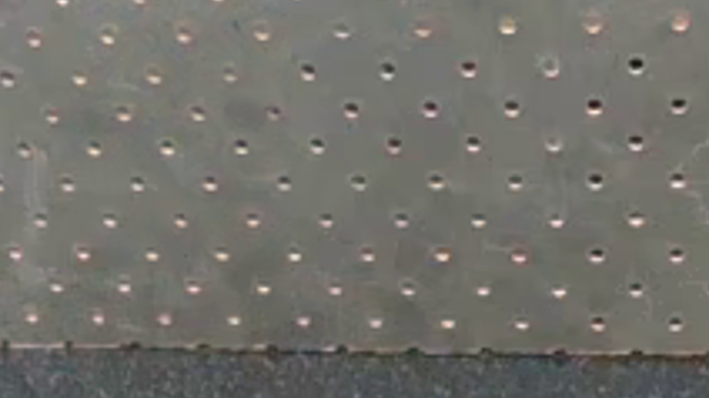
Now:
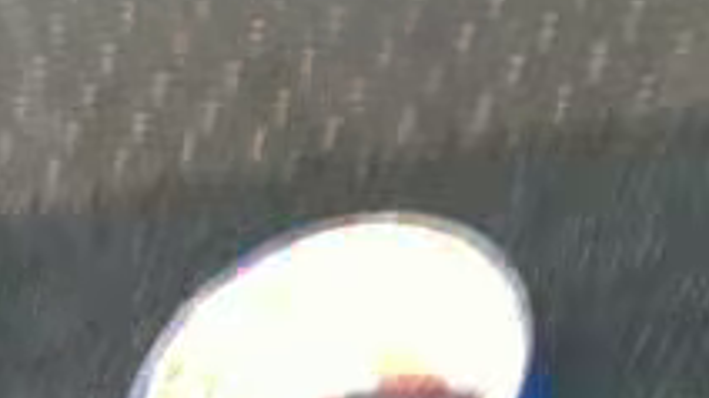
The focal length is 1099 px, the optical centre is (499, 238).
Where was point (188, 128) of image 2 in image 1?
[169, 300]
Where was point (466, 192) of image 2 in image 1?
[423, 396]
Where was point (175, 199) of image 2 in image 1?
[144, 362]
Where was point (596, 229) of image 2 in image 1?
out of view
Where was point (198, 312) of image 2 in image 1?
out of view
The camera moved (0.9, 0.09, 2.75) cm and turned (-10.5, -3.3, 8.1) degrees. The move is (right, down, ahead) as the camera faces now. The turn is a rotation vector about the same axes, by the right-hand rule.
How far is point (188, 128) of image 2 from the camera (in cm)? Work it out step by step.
Match in image 1: (169, 300)
Lens distortion: small
With the camera's turn undone = (169, 300) rotated by (10.5, 3.3, -8.1) degrees = (234, 140)
Shift in x = 234 - 188 = 46 px
Pixels from centre = 234 - 499 = -265 px
Depth = (focal length × move right - pixels from centre × move ahead) / shift = (1099 × 0.9 - (-265) × 2.75) / 46 = (989.1 - (-728.75)) / 46 = 1717.85 / 46 = 37.3 cm
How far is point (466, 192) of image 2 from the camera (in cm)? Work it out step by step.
Match in image 1: (423, 396)
Lens distortion: small
With the camera's turn undone = (423, 396) rotated by (10.5, 3.3, -8.1) degrees = (495, 199)
Shift in x = 495 - 466 = 29 px
Pixels from centre = 495 - 499 = -4 px
Depth = (focal length × move right - pixels from centre × move ahead) / shift = (1099 × 0.9 - (-4) × 2.75) / 29 = (989.1 - (-11)) / 29 = 1000.1 / 29 = 34.5 cm
